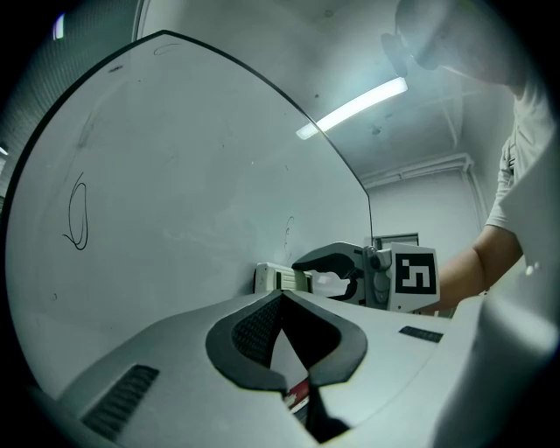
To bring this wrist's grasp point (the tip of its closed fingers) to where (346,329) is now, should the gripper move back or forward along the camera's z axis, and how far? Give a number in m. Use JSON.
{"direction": "back", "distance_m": 0.059}

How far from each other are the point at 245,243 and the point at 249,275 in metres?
0.04

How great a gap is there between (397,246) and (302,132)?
350 millimetres

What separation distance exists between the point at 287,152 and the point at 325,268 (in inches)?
9.63

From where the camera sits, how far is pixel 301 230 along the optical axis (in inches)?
10.39

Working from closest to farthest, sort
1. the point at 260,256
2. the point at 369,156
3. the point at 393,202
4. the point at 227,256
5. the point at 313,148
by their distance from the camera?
the point at 227,256, the point at 260,256, the point at 313,148, the point at 369,156, the point at 393,202

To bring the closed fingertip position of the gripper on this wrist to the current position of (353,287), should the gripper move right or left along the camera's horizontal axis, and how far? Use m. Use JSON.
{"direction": "right", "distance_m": 0.098}

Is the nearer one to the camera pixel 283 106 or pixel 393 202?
pixel 283 106

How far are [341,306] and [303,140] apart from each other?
0.37 meters

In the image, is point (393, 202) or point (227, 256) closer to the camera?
point (227, 256)

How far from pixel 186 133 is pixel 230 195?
10.6cm

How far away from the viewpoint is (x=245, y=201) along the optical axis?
0.19 m

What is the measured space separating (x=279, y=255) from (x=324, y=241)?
152 mm

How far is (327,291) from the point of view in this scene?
12.18 inches

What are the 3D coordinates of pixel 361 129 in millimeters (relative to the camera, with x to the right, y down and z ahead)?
(1102, -1282, 1379)

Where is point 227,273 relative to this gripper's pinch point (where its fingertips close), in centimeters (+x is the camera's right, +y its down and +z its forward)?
(-7.5, 0.9, 4.5)

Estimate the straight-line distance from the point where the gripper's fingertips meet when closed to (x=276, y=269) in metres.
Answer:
0.06

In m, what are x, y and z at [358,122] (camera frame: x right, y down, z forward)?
(1.018, -1.316, 1.314)

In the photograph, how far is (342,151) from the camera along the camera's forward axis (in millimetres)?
1875

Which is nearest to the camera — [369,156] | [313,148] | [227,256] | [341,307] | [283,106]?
[341,307]

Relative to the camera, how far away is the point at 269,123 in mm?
240

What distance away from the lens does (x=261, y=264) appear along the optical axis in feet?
0.55

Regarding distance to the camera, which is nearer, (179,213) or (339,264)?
(179,213)

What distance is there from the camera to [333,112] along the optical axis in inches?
47.73

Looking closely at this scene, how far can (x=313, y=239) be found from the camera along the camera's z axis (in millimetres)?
289

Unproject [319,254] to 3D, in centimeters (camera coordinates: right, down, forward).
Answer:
(6.3, 4.7, 19.9)

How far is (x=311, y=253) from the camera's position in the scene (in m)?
0.20
